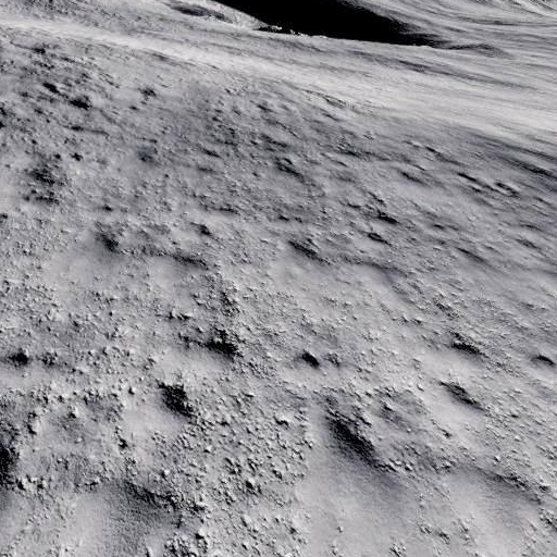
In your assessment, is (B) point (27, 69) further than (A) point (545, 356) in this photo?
Yes

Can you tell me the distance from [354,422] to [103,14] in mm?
62717

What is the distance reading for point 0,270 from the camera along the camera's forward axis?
19.9ft

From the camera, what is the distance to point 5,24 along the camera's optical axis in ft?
76.7

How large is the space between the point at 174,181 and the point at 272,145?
13.6 ft

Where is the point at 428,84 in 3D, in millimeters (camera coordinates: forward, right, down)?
(34864, 15230, -19835)

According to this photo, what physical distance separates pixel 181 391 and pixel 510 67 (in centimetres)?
7160

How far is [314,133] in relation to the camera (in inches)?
519

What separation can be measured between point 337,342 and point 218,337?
6.40 feet

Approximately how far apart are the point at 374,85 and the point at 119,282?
2886 centimetres

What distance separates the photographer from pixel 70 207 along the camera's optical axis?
779 centimetres

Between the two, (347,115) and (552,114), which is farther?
(552,114)

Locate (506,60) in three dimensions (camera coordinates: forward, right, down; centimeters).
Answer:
(6174, 4116, -3949)

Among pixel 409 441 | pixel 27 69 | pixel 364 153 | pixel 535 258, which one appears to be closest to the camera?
pixel 409 441

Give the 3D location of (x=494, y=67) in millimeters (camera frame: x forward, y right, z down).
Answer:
(52148, 32919, -32173)

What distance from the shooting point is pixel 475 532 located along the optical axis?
3.89 meters

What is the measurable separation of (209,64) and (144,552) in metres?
25.0

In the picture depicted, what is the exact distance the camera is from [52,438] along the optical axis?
411 cm

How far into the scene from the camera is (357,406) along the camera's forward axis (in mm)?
4920

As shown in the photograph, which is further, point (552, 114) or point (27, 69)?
point (552, 114)

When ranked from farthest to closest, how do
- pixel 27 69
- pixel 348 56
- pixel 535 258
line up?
pixel 348 56
pixel 27 69
pixel 535 258

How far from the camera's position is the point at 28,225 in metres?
7.10

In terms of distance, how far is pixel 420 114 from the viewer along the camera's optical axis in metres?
17.8
